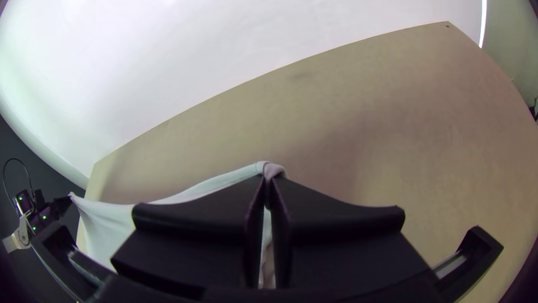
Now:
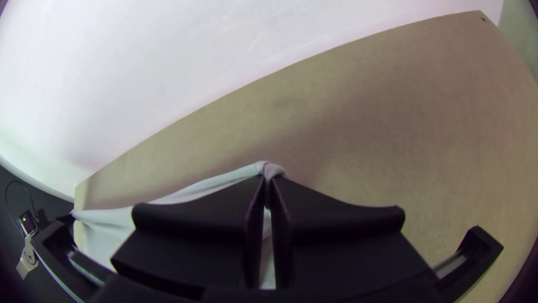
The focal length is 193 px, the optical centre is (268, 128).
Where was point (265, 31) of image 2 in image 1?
[292, 36]
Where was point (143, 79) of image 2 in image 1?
[207, 58]
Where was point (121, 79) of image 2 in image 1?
[190, 55]
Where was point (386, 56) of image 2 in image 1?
[365, 51]
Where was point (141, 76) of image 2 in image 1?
[206, 55]
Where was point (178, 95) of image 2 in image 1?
[229, 73]
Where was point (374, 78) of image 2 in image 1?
[355, 62]
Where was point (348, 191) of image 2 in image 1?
[337, 113]
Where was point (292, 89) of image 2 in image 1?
[306, 69]
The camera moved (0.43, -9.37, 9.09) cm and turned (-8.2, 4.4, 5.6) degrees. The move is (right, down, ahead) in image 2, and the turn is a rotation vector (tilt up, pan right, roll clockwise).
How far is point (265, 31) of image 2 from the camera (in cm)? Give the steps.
Same point in image 1: (292, 36)
Lens distortion: too large to triangulate
Depth ≈ 16.7 cm
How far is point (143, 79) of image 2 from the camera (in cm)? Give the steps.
Same point in image 1: (207, 58)
Lens distortion: too large to triangulate
Depth ≈ 18.5 cm
